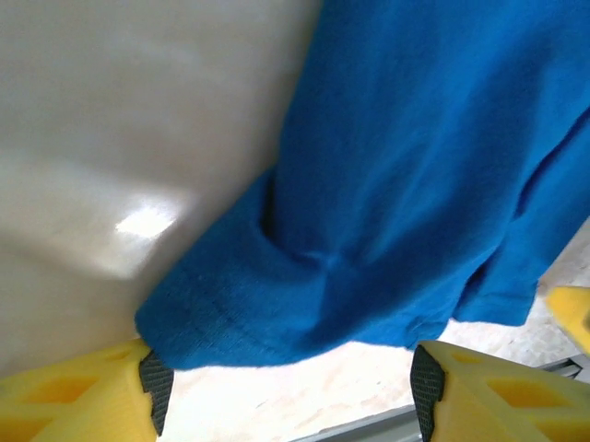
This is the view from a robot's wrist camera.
(1) What's the range from the camera to the blue fabric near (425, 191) in cm?
Solution: 11.6 centimeters
(2) How far is the blue fabric laterally from where the fingertips are in cm?
Solution: Right by 4.3 centimeters
